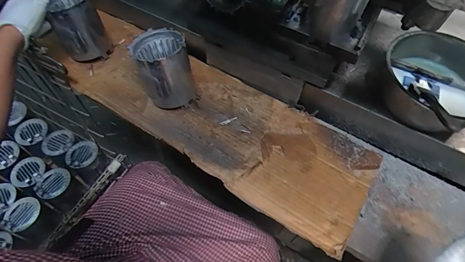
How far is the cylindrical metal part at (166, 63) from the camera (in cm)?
55.3
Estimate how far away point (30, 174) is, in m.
0.786
